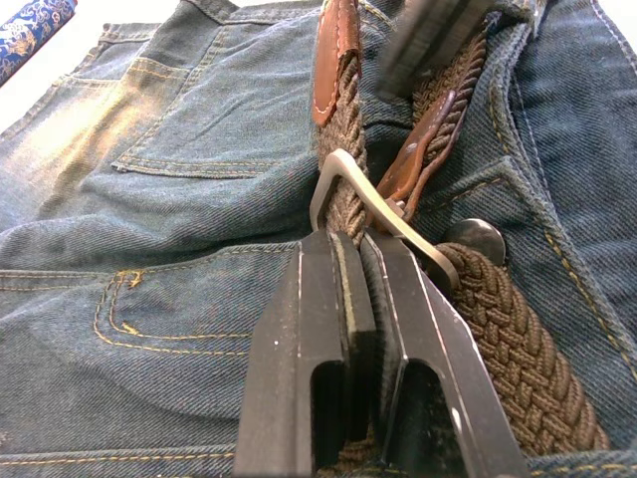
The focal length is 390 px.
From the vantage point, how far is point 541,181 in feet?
0.383

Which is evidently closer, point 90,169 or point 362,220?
point 362,220

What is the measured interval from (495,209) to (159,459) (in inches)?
4.94

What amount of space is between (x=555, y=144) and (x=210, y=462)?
0.144 metres

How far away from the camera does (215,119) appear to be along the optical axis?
24.0 centimetres

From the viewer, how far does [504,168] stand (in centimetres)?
10.3

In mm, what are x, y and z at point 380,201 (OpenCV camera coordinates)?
(14, -8, 84)

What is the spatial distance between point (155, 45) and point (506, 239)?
296 mm

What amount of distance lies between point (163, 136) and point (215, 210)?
113 mm

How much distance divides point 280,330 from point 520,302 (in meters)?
0.050

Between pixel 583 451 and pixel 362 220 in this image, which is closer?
pixel 583 451

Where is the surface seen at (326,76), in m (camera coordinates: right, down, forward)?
(0.003, -0.045, 0.108)

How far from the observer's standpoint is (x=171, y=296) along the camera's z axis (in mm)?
154

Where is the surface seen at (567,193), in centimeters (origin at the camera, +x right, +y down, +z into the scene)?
(7.2, -1.3, 11.1)

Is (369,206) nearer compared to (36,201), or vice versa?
(369,206)

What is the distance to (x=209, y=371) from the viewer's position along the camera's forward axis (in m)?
0.125

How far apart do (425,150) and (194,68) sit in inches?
9.45

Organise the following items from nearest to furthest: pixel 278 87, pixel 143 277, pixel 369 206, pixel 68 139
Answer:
pixel 369 206 → pixel 143 277 → pixel 278 87 → pixel 68 139

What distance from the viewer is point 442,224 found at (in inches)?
4.40

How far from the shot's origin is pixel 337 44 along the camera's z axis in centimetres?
10.7

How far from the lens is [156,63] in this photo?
29.1 centimetres

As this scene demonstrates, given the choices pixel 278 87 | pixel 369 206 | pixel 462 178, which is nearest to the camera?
pixel 369 206

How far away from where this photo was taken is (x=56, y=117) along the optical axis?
33.3 centimetres
